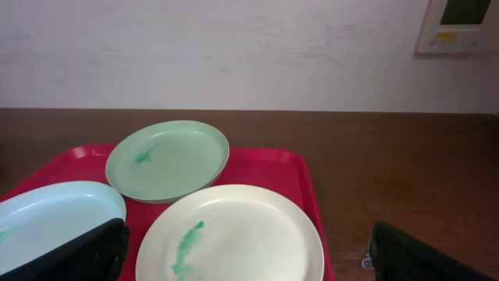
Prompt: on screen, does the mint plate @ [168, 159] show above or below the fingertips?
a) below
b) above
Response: b)

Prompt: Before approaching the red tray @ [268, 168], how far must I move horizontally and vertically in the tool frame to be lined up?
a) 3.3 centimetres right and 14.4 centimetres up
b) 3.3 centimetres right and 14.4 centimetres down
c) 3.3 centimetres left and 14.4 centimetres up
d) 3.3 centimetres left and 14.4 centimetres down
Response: b)

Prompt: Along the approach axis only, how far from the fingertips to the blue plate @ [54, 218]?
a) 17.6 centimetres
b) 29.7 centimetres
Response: a)

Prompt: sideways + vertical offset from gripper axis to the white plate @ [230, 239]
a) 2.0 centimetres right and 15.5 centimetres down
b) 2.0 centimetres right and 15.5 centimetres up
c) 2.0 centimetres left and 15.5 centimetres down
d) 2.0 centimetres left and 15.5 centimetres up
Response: c)

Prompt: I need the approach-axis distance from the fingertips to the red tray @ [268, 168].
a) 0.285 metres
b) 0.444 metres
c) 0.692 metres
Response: a)

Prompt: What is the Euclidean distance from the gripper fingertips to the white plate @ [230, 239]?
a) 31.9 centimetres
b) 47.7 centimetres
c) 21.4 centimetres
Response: c)

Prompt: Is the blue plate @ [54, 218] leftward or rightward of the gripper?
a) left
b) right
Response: a)

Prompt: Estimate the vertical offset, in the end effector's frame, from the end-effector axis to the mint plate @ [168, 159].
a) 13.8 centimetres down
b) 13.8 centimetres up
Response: a)

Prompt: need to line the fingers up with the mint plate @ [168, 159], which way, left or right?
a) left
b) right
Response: a)

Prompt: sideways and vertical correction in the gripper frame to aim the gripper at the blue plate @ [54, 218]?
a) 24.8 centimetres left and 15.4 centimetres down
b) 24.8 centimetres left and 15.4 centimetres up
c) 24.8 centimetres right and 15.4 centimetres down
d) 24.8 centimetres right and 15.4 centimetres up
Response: a)

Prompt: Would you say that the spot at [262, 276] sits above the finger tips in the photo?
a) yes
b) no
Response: b)

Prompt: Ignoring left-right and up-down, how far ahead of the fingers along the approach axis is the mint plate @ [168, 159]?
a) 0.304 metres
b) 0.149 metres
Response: a)

